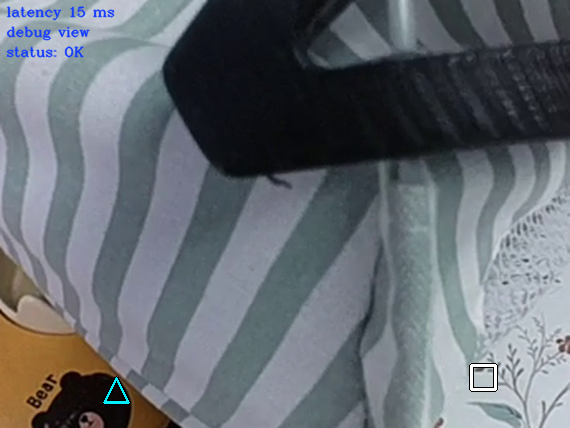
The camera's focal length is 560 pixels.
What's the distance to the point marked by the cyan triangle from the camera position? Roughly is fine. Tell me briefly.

Approximately 10 inches.

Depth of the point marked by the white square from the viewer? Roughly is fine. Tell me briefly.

Depth: 12 inches.

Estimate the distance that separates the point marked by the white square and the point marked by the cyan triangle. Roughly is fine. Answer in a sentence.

They're about 8 inches apart.

